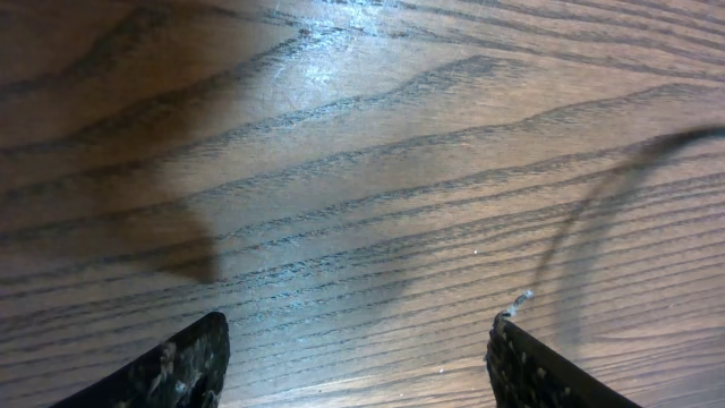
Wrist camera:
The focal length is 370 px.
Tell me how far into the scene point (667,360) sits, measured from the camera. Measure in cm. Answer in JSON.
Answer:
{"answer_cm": 21.9}
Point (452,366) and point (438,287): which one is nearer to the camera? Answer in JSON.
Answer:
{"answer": "point (438,287)"}
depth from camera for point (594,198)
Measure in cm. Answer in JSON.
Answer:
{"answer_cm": 14.1}
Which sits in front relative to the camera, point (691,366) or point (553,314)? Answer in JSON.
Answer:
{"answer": "point (553,314)"}
